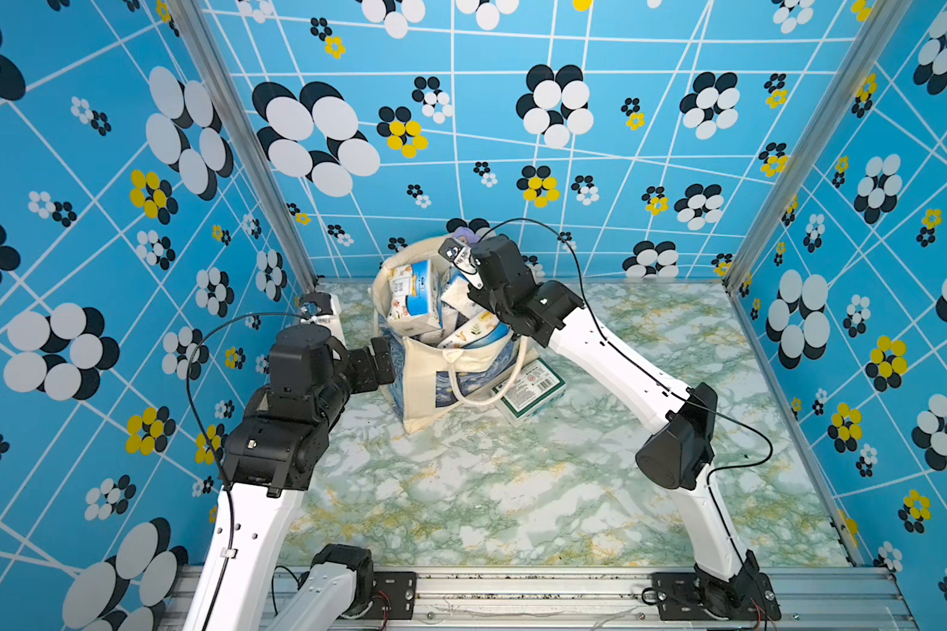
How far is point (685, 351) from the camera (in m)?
1.075
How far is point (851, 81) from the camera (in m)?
0.823
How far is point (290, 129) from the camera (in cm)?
93.5
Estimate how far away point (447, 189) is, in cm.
106.3
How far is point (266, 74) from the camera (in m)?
0.851
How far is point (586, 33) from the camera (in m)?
0.812
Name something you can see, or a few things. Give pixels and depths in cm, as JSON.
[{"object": "green white tissue pack", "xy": [539, 384], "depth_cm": 95.4}]
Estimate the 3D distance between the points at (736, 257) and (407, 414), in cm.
95.3
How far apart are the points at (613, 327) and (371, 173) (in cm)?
69.3
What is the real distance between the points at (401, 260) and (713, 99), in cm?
71.4
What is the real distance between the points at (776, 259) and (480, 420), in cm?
82.1
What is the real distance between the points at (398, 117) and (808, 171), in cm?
89.3
